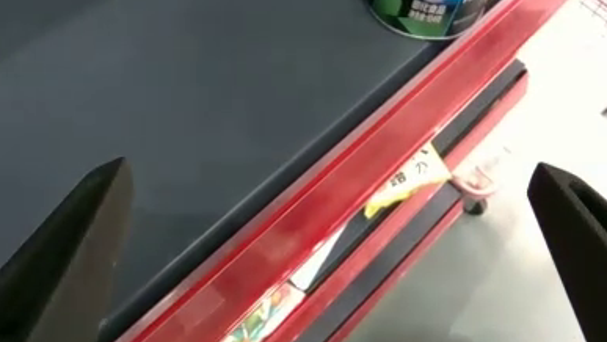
Tell me how far into the scene the point at 485,120 sits, measured from the camera. (in inches) 30.7 in
What's the camera's distance to the point at 25,283, in inches? 3.3 in
Distance of the point at 396,297 from the lens, in inches? 44.4 in
Range to the point at 465,275, in inches? 46.4 in
Which is the more distant of the point at 253,339 and the point at 50,120? The point at 253,339
Compute the depth of the point at 94,19 in camera coordinates. (in inches) 10.4 in
What's the length of the vector from the point at 485,120 to the point at 253,339, in inches? 18.6 in
